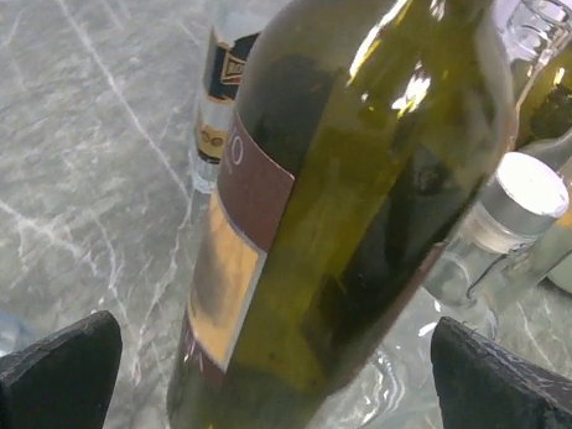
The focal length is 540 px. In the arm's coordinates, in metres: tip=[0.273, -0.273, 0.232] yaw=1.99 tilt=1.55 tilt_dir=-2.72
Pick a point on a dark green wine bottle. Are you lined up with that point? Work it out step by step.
Dark green wine bottle: at (375, 119)
Spot straight below the gripper: (233, 412)
Gap right in the image: about 0.009 m
Gap up in the image: about 0.025 m
Image right, in the arm's axes = (cos(yaw), sin(yaw)) = (cos(1.99), sin(1.99)) = (-0.407, 0.913)
Image up, in the arm's axes = (-sin(yaw), cos(yaw)) = (-0.913, -0.407)
Move = gap right * image right + gap up * image up = 0.009 * (-0.407, 0.913) + 0.025 * (-0.913, -0.407) = (-0.026, -0.002) m
New position = tip + move = (0.273, -0.273) + (-0.026, -0.002) = (0.247, -0.275) m
Distance to move = sqrt((-0.026)^2 + (-0.002)^2) = 0.026 m
Lined up (within 0.02 m)? 0.026 >= 0.02, so no
